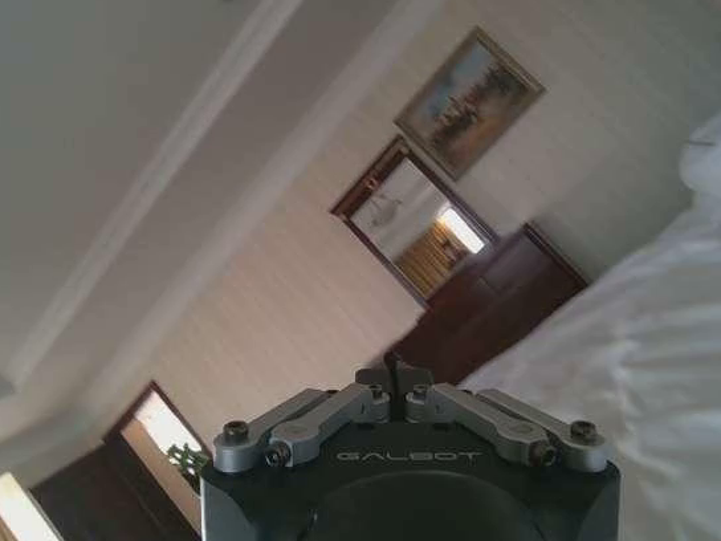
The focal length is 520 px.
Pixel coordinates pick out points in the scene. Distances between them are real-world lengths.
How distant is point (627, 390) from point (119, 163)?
110.63 inches

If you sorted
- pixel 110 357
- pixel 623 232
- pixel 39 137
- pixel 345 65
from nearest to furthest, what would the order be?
pixel 39 137 < pixel 623 232 < pixel 345 65 < pixel 110 357

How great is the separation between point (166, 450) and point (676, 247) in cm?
478.0

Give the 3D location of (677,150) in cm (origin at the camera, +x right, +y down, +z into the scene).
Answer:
(182.6, -69.1, 293.6)

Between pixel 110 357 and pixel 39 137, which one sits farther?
pixel 110 357

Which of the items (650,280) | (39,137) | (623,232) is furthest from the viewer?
(623,232)

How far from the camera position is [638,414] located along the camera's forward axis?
0.592 m

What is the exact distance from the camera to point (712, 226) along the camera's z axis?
40.36 inches

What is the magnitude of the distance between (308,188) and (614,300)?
2.996 m

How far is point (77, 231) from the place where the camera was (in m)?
3.010

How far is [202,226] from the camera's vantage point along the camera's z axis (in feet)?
12.613

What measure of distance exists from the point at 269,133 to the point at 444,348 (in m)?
1.818

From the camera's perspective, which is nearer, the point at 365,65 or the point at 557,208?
the point at 557,208

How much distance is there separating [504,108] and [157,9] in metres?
2.087

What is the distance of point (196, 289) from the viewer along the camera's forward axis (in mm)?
4316

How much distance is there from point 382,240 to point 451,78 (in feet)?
3.849

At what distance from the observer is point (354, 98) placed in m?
3.626

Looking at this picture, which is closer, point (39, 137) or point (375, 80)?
point (39, 137)

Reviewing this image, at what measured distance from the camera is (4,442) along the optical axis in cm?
427.4

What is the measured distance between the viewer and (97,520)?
433.6 cm

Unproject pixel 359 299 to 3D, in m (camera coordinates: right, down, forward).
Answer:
(-0.003, 0.208, 3.818)

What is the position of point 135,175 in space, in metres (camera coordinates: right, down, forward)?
(-1.301, -0.550, 3.003)

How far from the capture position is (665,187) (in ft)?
9.874
